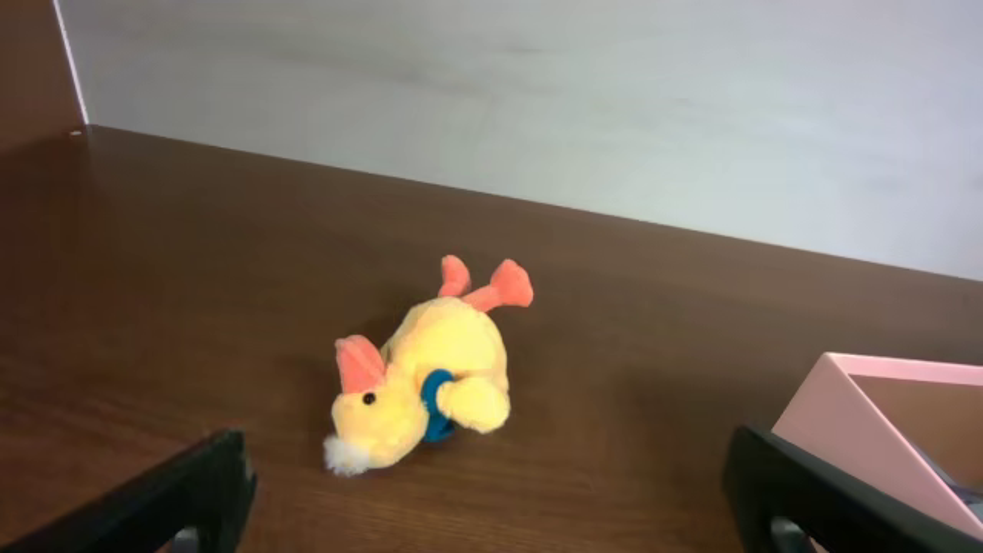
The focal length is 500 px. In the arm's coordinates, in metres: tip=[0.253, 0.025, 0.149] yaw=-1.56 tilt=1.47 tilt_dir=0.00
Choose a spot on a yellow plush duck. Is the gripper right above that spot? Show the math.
Yellow plush duck: at (424, 384)
Where the gripper would land: below the picture
Offset right in the picture ~ -0.020 m
Offset up in the picture ~ 0.135 m
Picture right, in the arm's axes = (cos(yaw), sin(yaw)) = (cos(-1.56), sin(-1.56)) = (0.011, -1.000)
Picture up, in the arm's axes = (-sin(yaw), cos(yaw)) = (1.000, 0.011)
Move = offset right * picture right + offset up * picture up = -0.020 * (0.011, -1.000) + 0.135 * (1.000, 0.011) = (0.135, 0.021) m
Goal = tip + move = (0.253, 0.025) + (0.135, 0.021) = (0.388, 0.046) m
Length of the move = sqrt(0.135**2 + 0.021**2) = 0.137 m
Lined up (within 0.02 m)? 0.137 >= 0.02, so no
